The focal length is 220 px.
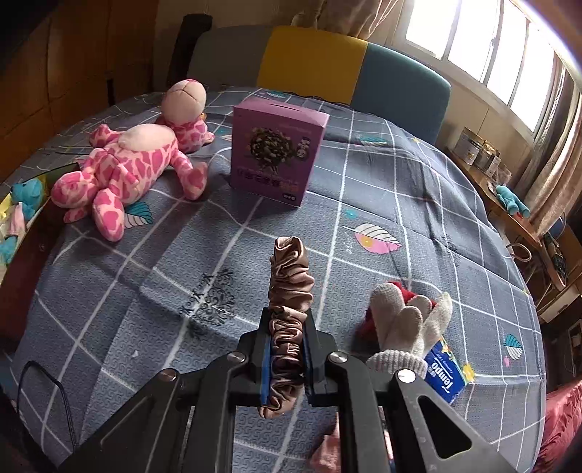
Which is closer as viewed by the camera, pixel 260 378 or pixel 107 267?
pixel 260 378

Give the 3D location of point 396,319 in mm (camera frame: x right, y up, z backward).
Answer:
(89, -53, -160)

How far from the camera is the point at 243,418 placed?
13.0 centimetres

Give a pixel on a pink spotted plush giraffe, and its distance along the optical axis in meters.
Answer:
(135,164), 0.199 meters

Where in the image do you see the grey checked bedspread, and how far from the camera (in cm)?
(418, 204), 35.9 cm

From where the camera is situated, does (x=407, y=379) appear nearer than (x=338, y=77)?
Yes

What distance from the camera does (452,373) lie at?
147 mm

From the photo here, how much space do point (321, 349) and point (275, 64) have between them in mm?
947

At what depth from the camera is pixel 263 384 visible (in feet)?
0.23

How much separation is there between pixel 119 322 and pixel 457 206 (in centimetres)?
56.1

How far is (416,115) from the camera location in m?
0.62

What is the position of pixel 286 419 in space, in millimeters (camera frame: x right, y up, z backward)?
(0, -125, -135)

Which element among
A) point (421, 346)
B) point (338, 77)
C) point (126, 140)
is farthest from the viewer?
point (338, 77)

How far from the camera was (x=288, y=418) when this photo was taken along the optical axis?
0.14 m

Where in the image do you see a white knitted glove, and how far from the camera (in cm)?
(411, 324), 15.0 cm

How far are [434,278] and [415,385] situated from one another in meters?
0.24

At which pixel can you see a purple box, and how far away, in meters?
(276, 155), 0.238 meters

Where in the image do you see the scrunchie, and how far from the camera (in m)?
(289, 313), 0.102 m

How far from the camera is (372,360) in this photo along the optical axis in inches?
5.78

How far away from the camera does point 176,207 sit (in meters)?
0.25

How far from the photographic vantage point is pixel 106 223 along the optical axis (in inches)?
6.66

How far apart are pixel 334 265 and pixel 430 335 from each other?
0.13m
